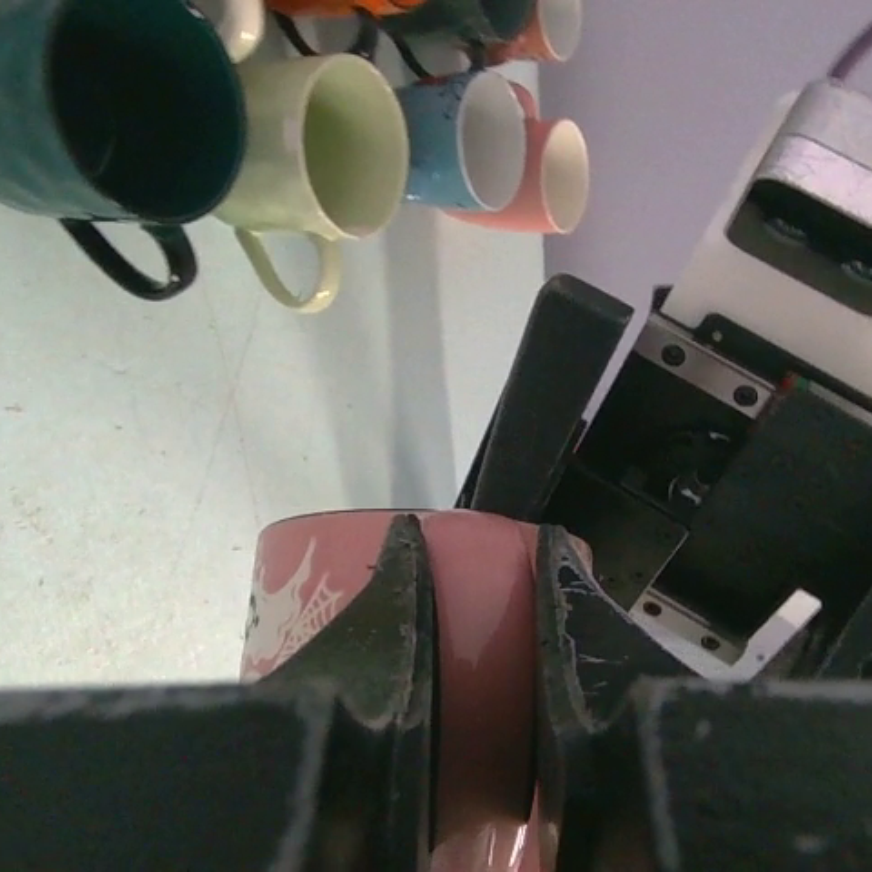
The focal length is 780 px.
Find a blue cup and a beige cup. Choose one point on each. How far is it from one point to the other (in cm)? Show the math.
Blue cup: at (460, 108), depth: about 44.5 cm
Beige cup: at (327, 146), depth: about 43.7 cm
Offset in the image plane: about 7.8 cm
Depth offset = 44.5 - 43.7 = 0.8 cm
Total distance = sqrt(offset in the image plane^2 + depth offset^2) = sqrt(7.8^2 + 0.8^2) = 7.8 cm
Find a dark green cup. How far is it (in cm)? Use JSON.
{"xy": [80, 89], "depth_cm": 34.4}
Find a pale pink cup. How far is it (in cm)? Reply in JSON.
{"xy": [317, 549], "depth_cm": 13.1}
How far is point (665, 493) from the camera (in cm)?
20.6
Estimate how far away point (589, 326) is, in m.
0.17
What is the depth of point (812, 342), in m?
0.18
